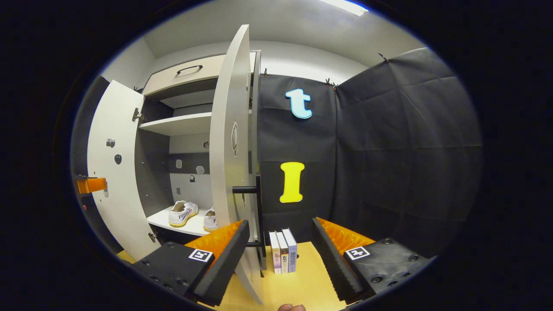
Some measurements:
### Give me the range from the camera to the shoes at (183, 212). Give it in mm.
424 millimeters

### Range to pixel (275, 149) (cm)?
95.3 centimeters

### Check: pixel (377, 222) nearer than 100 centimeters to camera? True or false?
true

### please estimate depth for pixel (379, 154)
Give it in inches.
26.9 inches

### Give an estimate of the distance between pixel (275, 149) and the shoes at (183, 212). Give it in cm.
71.8 centimeters

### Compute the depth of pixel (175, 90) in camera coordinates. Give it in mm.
372 millimeters

